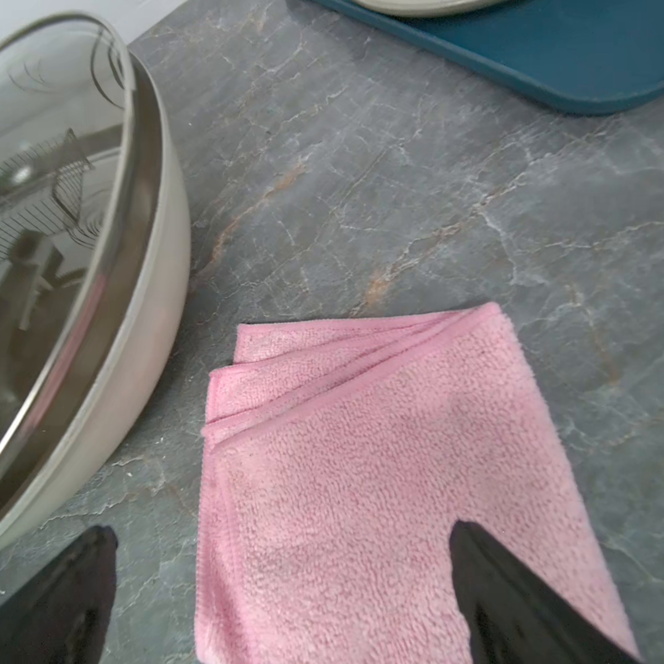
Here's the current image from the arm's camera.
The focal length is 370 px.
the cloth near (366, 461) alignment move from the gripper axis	35 millimetres to the right, then 32 millimetres down
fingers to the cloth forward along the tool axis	59 millimetres
